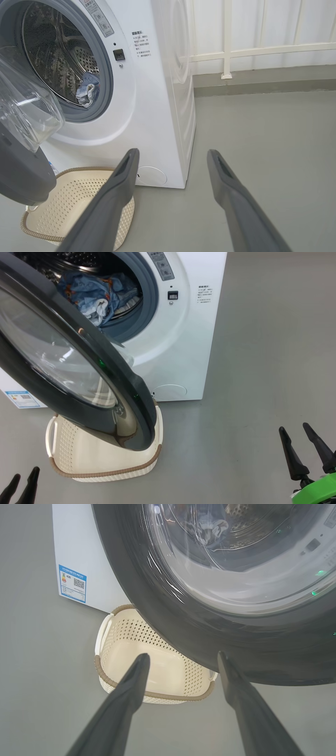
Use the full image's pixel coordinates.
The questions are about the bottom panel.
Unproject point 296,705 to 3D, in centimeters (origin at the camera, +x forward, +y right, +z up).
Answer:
(68.0, 55.3, -33.0)

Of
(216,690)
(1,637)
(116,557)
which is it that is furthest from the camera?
(216,690)

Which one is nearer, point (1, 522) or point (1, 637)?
point (1, 637)

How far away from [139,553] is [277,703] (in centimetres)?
72.7

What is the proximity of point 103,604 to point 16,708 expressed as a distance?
0.31 metres

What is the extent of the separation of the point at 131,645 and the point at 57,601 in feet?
0.81

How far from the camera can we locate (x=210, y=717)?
1.677 feet

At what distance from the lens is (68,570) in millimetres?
448

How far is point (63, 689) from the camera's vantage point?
422mm

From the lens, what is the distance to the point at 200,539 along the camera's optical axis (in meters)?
0.41

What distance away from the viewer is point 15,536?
1.960 ft

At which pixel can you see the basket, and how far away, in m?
(122, 633), 0.527 m

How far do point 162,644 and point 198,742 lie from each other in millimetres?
298

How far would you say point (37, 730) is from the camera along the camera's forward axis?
0.36 metres

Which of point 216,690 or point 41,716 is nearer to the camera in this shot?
point 41,716

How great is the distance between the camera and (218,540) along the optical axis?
1.318 feet

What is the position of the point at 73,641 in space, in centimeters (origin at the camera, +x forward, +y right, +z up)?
(49.0, -25.3, -3.1)

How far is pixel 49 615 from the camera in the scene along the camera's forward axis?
505 mm

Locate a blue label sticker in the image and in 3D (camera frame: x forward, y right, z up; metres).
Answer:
[72,584], at (0.483, -0.254, 0.124)
